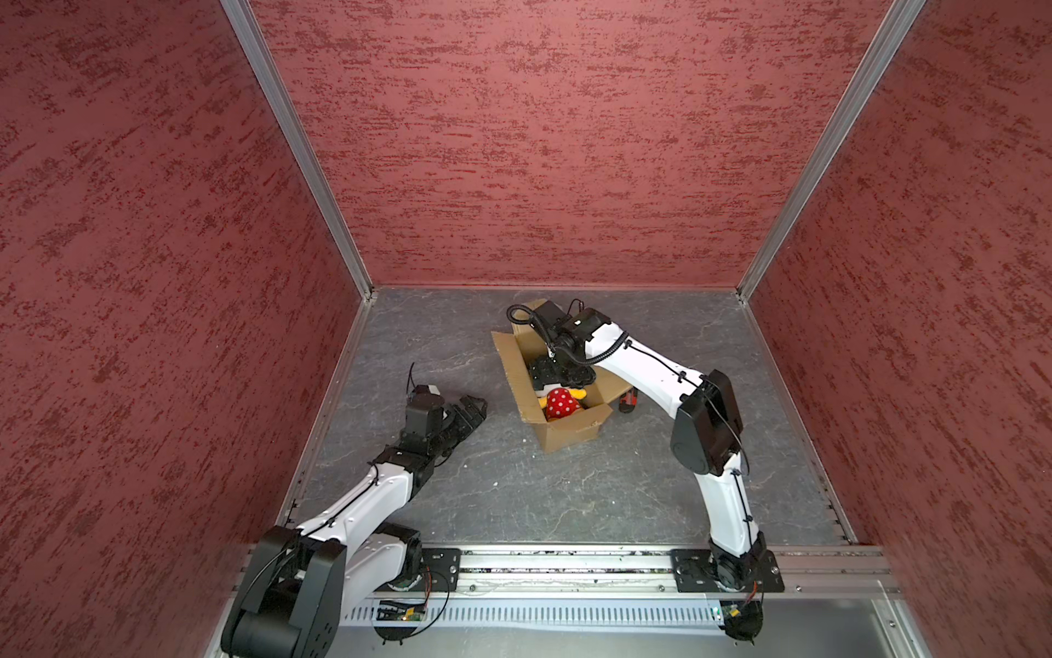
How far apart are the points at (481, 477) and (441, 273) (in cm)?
63.8
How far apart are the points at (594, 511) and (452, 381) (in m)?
0.461
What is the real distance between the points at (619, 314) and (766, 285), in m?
0.441
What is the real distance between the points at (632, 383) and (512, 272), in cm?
71.2
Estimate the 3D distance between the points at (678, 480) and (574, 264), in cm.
65.0
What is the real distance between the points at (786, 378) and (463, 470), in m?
0.884
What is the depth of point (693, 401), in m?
0.529
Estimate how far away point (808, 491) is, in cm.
85.8
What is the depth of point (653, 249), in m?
1.142
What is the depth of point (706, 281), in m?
1.253
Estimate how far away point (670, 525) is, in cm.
81.3
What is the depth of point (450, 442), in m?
0.764
